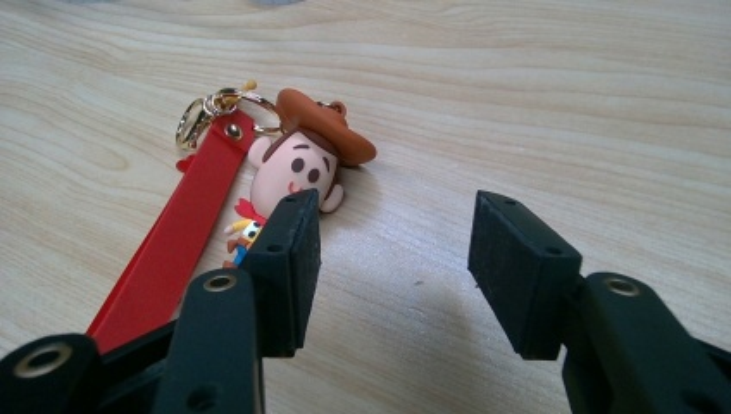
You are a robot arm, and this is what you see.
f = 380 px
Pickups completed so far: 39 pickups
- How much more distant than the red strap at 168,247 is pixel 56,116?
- It's 6.0 cm deeper.
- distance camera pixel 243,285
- Pixel 243,285 sits about 6.6 cm away.
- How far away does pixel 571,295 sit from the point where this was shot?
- That's 7.0 cm.
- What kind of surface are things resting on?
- They are resting on a light surface with a wood-grain pattern.
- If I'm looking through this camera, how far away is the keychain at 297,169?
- Roughly 12.4 cm from the viewpoint.
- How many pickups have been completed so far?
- 39 pickups have been completed so far.
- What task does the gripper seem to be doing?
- Reaching to pick up a keychain
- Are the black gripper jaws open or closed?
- Open
